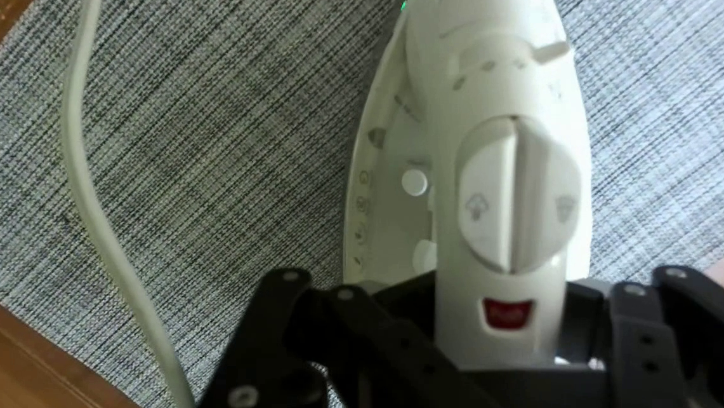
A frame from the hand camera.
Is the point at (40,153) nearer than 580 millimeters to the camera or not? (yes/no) Yes
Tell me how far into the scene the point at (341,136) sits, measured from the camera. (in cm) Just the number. 23.6
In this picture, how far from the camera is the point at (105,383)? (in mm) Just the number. 292
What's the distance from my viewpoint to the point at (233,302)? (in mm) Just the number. 270
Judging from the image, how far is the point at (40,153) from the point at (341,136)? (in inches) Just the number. 6.1
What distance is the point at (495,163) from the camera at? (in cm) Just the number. 10.6
